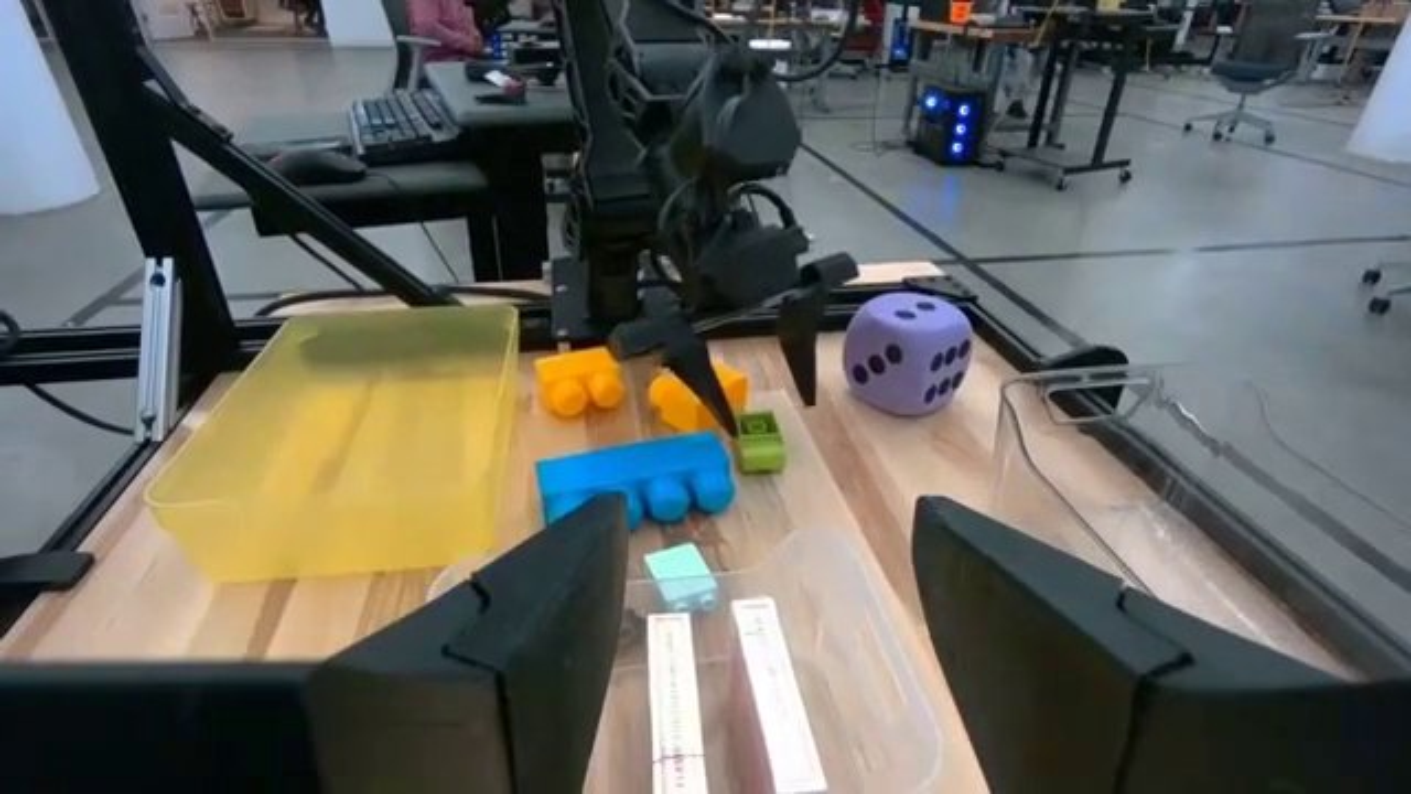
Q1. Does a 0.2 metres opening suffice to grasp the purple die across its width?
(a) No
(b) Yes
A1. b

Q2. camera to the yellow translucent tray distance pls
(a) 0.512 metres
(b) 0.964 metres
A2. a

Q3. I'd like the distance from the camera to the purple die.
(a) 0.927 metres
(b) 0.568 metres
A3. b

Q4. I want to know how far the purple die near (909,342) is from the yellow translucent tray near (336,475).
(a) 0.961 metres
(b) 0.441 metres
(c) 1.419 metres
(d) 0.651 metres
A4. b

